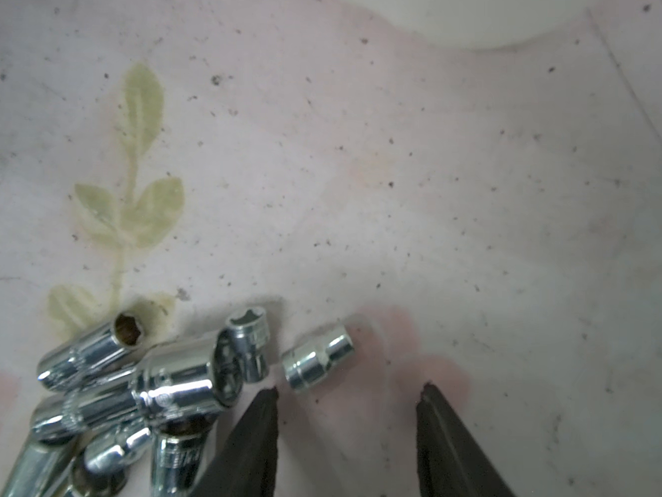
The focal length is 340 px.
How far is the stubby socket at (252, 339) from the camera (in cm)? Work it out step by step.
Real size ≈ 2.0 cm
Edge pixels: (243, 310), (264, 378)
Size in the image = √((264 - 243)² + (378 - 310)²) = 71 px
Depth = focal length × real size / size in the image = 340 × 2.0 / 71 = 9.6 cm
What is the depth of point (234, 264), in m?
0.103
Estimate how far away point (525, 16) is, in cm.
9.8
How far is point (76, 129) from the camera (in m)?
0.106
